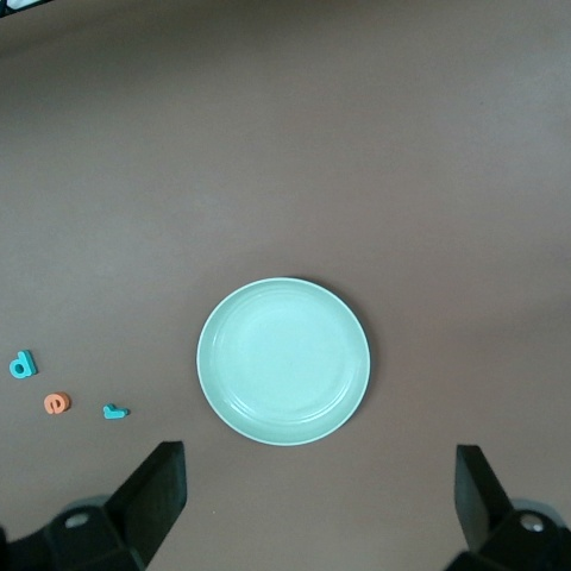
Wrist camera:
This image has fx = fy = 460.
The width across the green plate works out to 7.9 in.
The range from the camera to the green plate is 21.6 in.
